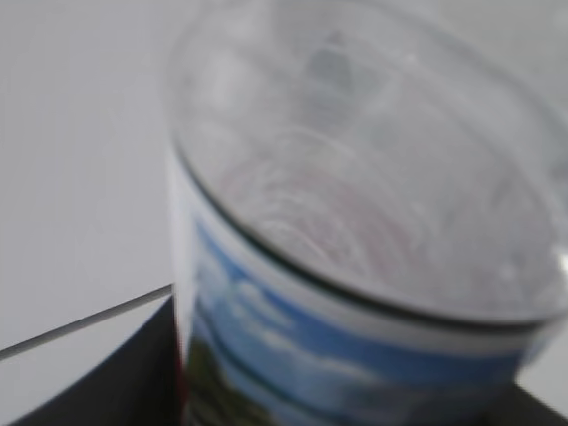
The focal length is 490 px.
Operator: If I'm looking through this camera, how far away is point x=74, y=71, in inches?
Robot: about 11.5 inches
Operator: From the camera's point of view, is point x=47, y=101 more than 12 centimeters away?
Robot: yes
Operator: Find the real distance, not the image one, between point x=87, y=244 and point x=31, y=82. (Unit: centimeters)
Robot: about 10.1 centimeters
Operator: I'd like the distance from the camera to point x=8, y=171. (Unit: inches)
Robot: about 11.1 inches
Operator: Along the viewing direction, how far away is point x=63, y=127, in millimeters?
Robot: about 294 millimeters
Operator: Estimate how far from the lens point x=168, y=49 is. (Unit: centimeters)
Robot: about 30.0 centimeters
